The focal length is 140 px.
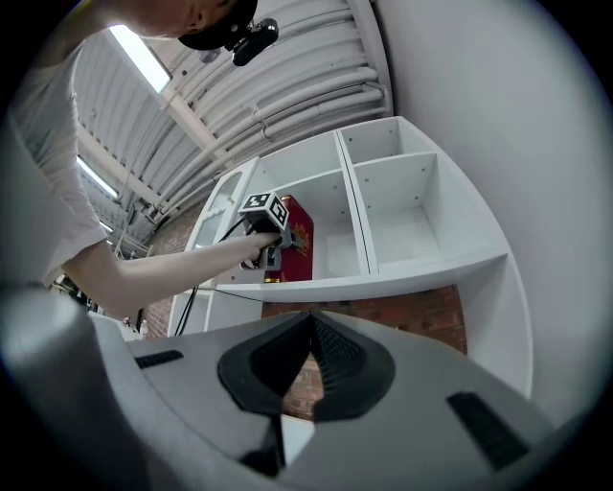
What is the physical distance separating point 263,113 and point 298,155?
72.3 centimetres

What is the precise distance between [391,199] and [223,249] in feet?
1.750

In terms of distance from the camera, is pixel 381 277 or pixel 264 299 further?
pixel 264 299

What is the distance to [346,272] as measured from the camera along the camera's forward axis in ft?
1.622

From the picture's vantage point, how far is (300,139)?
113.3cm

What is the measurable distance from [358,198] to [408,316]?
1.375 ft

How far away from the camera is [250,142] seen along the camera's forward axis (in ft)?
3.635

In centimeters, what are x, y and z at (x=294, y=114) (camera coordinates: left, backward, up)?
(11.8, -96.2, 105.7)

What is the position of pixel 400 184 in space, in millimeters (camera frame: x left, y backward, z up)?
(-300, -408, 190)

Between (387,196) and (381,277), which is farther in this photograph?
(387,196)

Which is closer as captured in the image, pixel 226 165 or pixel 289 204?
pixel 289 204

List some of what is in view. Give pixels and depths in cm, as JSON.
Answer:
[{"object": "book", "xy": [295, 252], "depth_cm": 41.5}]

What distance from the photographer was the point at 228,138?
1.065 metres

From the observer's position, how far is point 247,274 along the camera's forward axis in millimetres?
495

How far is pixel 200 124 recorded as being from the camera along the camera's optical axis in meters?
1.154

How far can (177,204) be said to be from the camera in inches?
69.37

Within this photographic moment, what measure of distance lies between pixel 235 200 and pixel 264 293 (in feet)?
1.220

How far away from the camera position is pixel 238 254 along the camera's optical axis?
25.8 cm
